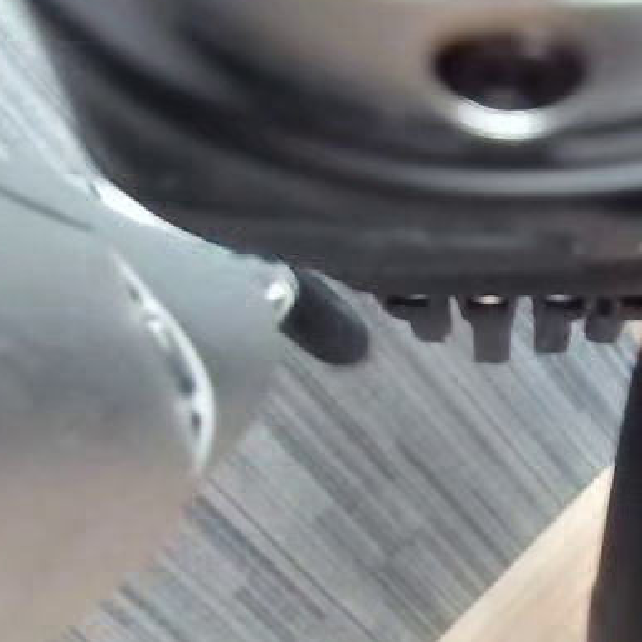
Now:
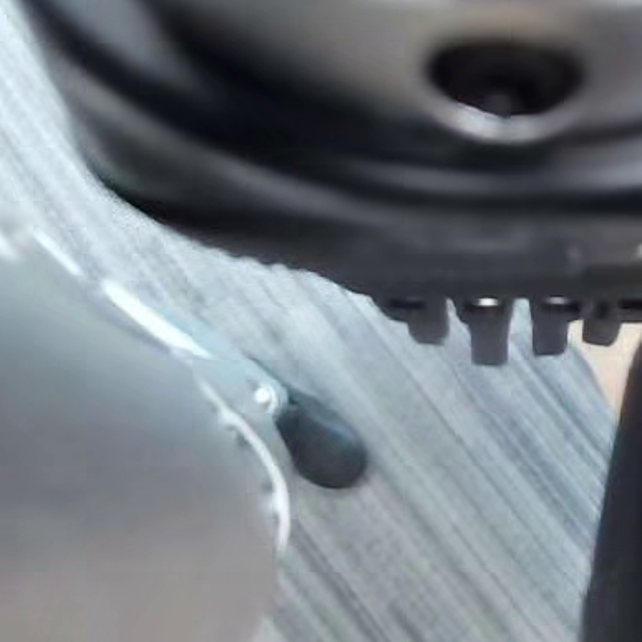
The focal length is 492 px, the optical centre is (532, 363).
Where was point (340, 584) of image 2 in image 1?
[350, 422]
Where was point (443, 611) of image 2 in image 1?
[446, 446]
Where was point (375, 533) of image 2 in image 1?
[380, 378]
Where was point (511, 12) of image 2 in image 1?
moved
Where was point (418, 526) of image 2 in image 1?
[420, 373]
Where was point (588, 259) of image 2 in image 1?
on the gripper
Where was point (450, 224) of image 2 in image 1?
on the gripper
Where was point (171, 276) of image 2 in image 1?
hidden
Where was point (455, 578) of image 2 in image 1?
[456, 418]
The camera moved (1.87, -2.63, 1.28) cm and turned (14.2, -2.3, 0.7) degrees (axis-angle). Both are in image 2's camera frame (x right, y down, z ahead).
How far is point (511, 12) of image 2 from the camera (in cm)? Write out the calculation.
Match in image 1: it moved, so can't triangulate
Depth: about 4.3 cm
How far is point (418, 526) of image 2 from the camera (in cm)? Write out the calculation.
Match in image 1: (420, 373)
Lens distortion: small
Without the rotation = (420, 373) rotated by (-14.2, 2.3, -0.7) degrees = (438, 499)
Parallax in y = 499 - 526 = -27 px
Pixels from centre = 499 - 363 = 136 px
Depth = (focal length * move down - pixels from centre * move ahead) / parallax = (492 * (-2.63) - 136 * 1.28) / (-27) = (-1293.96 - 174.08) / (-27) = -1468.04 / (-27) = 54.4 cm
